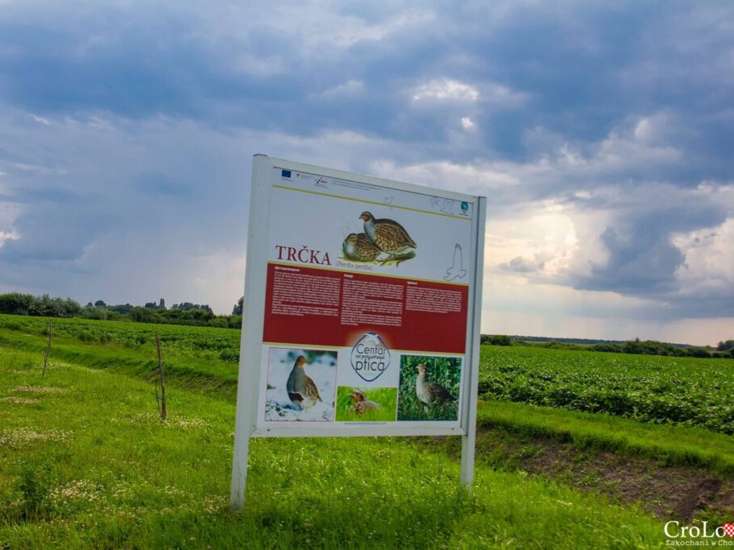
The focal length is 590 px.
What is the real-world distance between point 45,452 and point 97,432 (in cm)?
217

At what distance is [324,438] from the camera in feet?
40.4

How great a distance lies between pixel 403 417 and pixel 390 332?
1177 millimetres

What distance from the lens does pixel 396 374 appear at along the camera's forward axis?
25.9 ft

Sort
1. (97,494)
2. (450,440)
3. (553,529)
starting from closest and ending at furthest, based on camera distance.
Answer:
(553,529) < (97,494) < (450,440)

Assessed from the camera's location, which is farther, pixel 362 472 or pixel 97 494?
pixel 362 472

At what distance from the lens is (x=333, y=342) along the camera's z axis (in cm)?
743

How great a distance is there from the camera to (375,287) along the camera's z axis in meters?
7.76

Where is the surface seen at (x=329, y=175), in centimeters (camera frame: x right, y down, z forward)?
(-48, -129, 758)

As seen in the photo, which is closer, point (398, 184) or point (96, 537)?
point (96, 537)

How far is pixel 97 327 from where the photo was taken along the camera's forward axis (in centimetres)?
5955

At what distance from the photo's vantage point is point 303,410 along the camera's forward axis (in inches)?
284

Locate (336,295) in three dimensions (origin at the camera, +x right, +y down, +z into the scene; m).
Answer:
(-0.39, 0.27, 7.47)

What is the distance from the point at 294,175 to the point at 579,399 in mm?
11989

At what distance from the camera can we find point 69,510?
7220mm

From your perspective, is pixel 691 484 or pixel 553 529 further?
pixel 691 484

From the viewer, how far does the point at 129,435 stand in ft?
38.3

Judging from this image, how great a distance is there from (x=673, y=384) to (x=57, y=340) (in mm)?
38695

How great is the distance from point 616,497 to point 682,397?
23.9ft

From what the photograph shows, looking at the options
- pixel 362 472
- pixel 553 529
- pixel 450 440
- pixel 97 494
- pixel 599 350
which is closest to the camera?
pixel 553 529

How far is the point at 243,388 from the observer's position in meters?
6.89

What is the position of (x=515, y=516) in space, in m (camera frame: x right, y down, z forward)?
(1.74, 2.83, 6.92)

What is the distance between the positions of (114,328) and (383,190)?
54.4m
